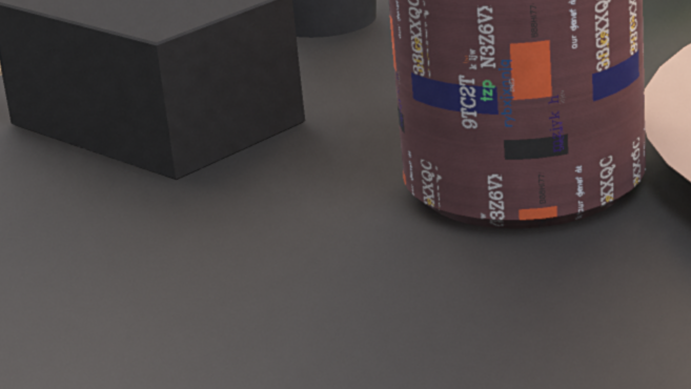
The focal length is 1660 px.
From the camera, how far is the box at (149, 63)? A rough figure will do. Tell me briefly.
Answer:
The depth is 590 mm.
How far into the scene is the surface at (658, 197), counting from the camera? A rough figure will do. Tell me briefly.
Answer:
Approximately 555 mm.
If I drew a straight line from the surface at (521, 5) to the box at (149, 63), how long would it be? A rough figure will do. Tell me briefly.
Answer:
My estimate is 150 mm.
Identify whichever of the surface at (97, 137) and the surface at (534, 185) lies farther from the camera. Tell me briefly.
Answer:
The surface at (97, 137).
